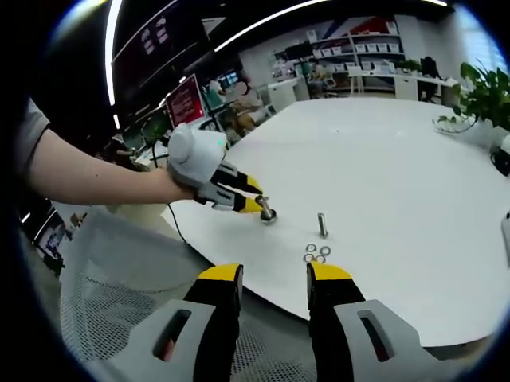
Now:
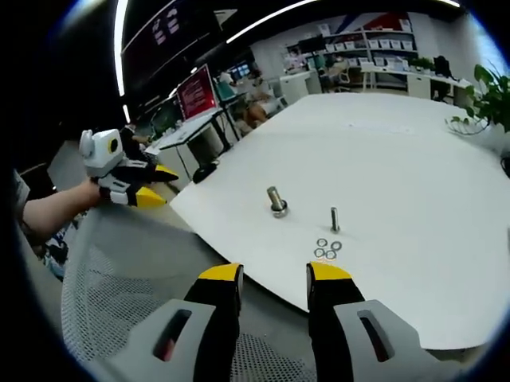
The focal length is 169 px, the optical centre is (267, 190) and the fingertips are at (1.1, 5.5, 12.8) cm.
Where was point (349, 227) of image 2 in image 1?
[337, 231]
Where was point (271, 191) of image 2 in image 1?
[259, 200]
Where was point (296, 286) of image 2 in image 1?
[289, 292]
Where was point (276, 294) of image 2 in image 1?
[270, 302]
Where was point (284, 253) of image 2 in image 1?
[274, 260]
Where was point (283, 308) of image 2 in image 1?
[278, 315]
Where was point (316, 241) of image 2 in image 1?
[305, 247]
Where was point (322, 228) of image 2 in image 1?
[310, 234]
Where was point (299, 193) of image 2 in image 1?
[287, 200]
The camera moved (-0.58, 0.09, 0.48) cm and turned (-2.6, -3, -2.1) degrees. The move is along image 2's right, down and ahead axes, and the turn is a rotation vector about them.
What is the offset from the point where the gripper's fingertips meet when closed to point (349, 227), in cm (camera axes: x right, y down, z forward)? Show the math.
In image 1: (337, 231)
Lens distortion: small
Without the rotation = (337, 231) rotated by (2.6, 3, 2.1) degrees = (345, 227)
Disparity in x = 345 - 349 = -4 px, too small to triangulate
Depth ≈ 27.2 cm
Right of the camera ≈ 14.6 cm
Down from the camera ≈ 6.5 cm
From the fingertips = (right, down, depth) - fingertips = (14.6, 6.5, 27.2) - (1.1, 5.5, 12.8) = (13.5, 1.0, 14.4) cm
Would closing now pinch that exact spot? no
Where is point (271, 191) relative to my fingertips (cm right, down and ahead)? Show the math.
In image 1: (259, 200)
Lens distortion: small
Without the rotation = (259, 200) rotated by (2.6, 3, 2.1) degrees = (268, 192)
Disparity in x = 268 - 271 = -3 px, too small to triangulate
Depth ≈ 31.7 cm
Right of the camera = (x - centre x) * depth / focal length = (271 - 267) * 31.7 / 169 = 0.8 cm
Down from the camera = (y - centre y) * depth / focal length = (191 - 190) * 31.7 / 169 = 0.2 cm
From the fingertips = (right, down, depth) - fingertips = (0.8, 0.2, 31.7) - (1.1, 5.5, 12.8) = (-0.3, -5.3, 18.9) cm
Would closing now pinch that exact spot? no
